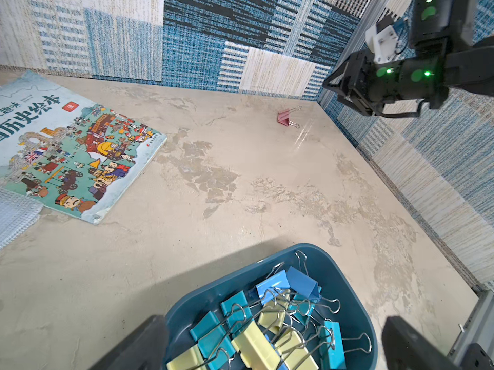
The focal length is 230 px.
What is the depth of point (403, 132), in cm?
65.9
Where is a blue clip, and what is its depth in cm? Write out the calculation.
Location: (304, 285)
Edges: (285, 272), (320, 296)
Size in pixels = sqrt((320 - 285)^2 + (296 - 272)^2) = 42 px
Real size: about 5.8 cm
Distance = focal length * real size / size in pixels = 230 * 5.8 / 42 = 31.8 cm
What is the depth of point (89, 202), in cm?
30.0
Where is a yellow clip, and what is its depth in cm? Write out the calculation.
Location: (259, 356)
Edges: (242, 360), (269, 343)
Size in pixels = sqrt((269 - 242)^2 + (360 - 343)^2) = 32 px
Real size: about 3.6 cm
Distance = focal length * real size / size in pixels = 230 * 3.6 / 32 = 25.9 cm
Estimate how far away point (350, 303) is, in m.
0.320
